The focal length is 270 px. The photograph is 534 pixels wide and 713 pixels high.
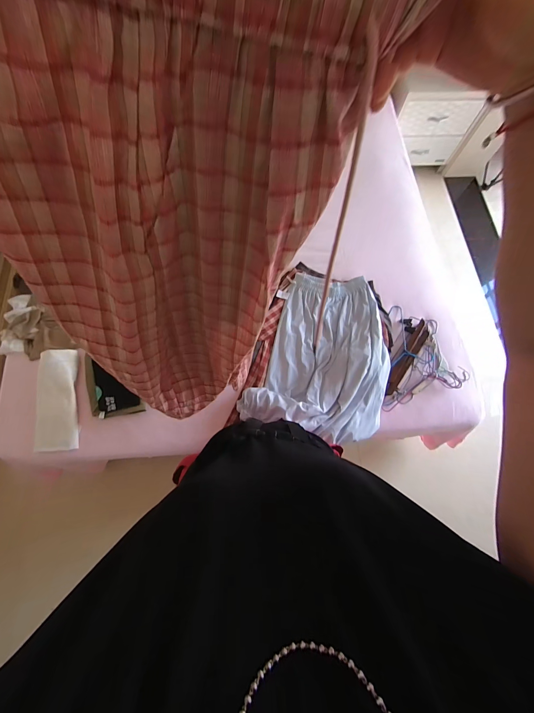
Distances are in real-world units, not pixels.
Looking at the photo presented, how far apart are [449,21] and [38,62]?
25.4cm

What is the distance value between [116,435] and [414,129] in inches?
89.27

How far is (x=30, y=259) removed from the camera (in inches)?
9.87

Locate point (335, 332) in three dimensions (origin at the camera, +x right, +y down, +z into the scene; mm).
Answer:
(266, -92, 1053)

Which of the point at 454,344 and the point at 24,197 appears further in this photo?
the point at 454,344

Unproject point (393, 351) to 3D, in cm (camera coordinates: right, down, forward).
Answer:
(47.0, -2.0, 101.5)

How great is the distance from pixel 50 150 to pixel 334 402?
87.3 centimetres

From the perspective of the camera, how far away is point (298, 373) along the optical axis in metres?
1.002

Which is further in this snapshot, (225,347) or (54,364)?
(54,364)

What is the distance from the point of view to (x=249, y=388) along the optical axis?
3.170 ft

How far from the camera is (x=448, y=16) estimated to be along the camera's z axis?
0.577 feet

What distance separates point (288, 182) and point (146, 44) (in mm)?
107

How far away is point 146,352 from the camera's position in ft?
1.235

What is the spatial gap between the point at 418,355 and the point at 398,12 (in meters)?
1.037

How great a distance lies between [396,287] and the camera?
1125 mm

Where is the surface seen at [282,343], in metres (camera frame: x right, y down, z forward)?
(0.059, -0.048, 1.027)

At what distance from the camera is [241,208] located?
0.236 m

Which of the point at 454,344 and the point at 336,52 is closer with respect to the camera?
the point at 336,52

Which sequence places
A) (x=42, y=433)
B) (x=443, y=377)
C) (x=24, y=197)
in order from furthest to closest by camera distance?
(x=443, y=377) → (x=42, y=433) → (x=24, y=197)

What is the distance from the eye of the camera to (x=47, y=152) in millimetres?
195

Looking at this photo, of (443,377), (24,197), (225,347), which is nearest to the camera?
(24,197)

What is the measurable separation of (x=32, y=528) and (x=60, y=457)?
0.527 meters

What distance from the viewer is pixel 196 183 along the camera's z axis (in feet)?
0.719
